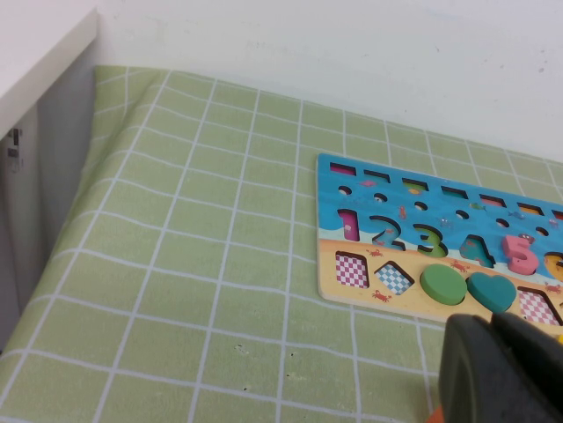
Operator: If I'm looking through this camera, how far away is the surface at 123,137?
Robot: The depth is 47.2 cm.
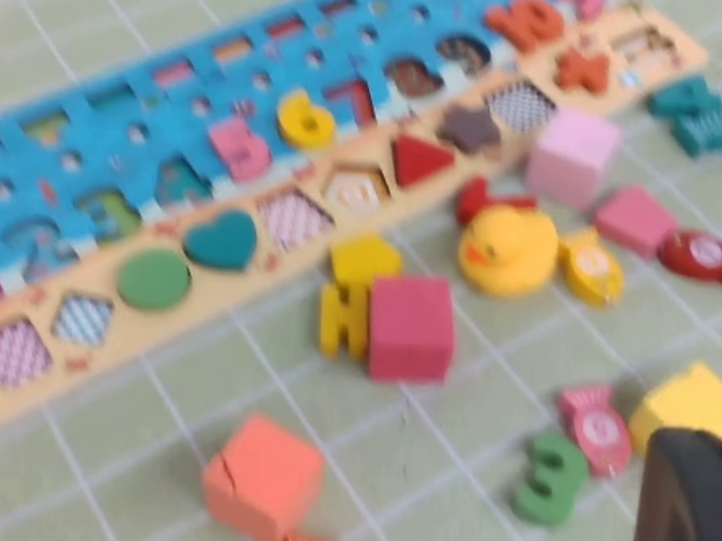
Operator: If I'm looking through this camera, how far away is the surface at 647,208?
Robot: The depth is 51.7 cm.
